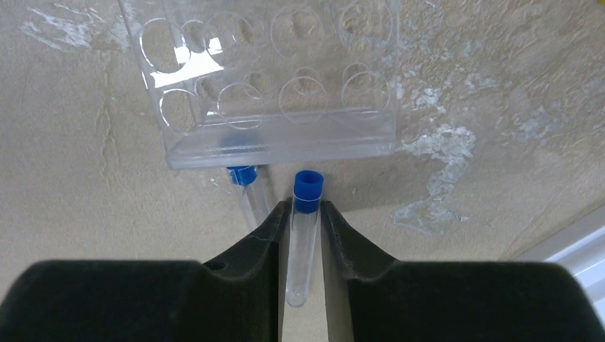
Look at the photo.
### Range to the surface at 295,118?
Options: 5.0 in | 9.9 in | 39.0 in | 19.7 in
5.0 in

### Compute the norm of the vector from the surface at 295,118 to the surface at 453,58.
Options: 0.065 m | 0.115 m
0.065 m

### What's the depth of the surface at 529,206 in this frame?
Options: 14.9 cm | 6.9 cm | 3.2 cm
14.9 cm

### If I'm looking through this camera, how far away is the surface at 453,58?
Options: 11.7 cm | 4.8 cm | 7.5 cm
11.7 cm

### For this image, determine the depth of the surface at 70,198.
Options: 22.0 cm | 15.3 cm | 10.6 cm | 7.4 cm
15.3 cm

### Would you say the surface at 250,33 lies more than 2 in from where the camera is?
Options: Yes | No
Yes

